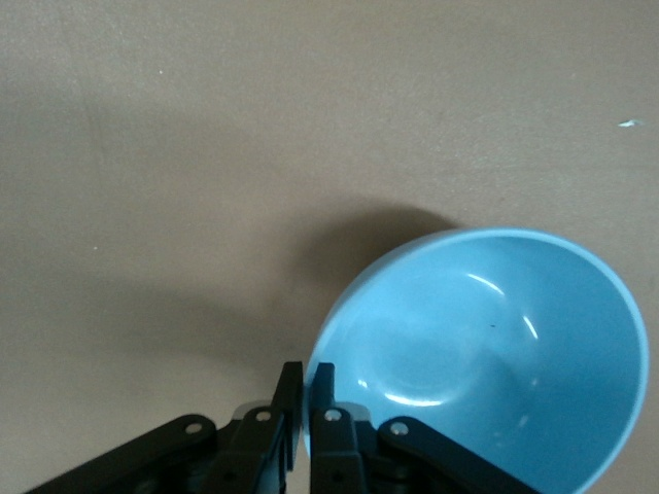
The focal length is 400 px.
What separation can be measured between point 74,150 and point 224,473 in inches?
5.51

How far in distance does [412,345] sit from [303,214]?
80 millimetres

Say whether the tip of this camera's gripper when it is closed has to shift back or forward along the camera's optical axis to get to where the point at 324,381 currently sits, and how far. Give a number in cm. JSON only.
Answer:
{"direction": "back", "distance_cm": 2.1}

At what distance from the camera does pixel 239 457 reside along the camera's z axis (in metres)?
0.09

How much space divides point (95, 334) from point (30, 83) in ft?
0.35

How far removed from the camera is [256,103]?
16.2cm

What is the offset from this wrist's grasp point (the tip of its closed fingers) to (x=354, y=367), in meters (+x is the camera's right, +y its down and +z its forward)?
(0.021, -0.008, 0.021)

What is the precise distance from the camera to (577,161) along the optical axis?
182 millimetres

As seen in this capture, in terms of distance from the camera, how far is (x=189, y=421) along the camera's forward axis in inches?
4.40

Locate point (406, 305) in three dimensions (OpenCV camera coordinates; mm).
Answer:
(34, 25, 184)

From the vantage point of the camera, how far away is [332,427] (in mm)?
112

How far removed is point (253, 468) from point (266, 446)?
0.043 ft

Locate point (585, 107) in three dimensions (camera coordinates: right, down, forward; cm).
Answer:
(11.2, -6.4, 17.6)

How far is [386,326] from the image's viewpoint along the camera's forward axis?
7.28 inches

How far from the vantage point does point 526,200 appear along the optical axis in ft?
0.60

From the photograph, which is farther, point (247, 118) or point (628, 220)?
point (628, 220)

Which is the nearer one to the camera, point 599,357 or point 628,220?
point 599,357

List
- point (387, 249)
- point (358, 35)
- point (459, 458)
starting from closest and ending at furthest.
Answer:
point (459, 458), point (358, 35), point (387, 249)

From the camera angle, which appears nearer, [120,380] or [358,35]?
[358,35]

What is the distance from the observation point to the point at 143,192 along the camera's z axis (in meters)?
0.17

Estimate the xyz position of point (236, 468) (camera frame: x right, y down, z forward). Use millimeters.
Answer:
(-21, 48, 88)

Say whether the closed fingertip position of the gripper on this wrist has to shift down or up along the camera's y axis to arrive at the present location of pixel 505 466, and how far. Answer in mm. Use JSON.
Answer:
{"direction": "down", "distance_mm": 34}

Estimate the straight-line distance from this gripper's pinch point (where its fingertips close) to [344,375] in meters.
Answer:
0.03

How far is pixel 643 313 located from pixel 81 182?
27.6 centimetres

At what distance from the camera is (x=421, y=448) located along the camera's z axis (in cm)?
10.2

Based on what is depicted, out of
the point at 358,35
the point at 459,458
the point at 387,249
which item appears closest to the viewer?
the point at 459,458

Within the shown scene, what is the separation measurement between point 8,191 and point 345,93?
0.468 feet
